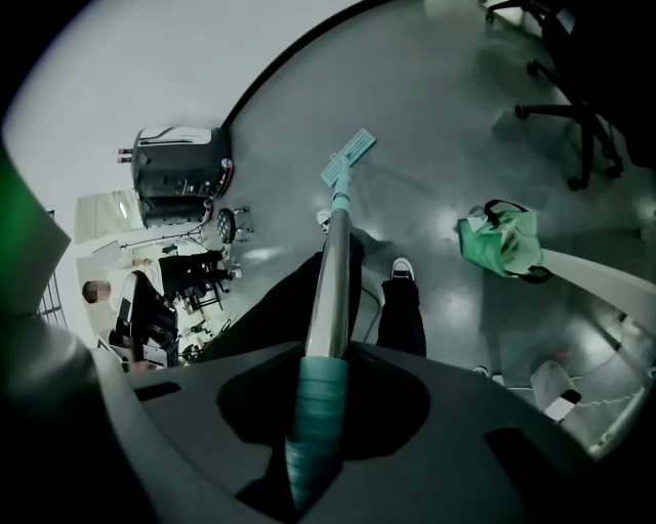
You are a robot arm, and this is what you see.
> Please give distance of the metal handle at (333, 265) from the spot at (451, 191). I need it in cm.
74 cm
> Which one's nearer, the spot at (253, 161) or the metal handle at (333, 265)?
the metal handle at (333, 265)
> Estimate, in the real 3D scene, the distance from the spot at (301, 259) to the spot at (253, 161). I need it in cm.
104 cm
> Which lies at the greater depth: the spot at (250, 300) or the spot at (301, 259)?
the spot at (250, 300)
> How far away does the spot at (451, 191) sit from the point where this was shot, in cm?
53 cm
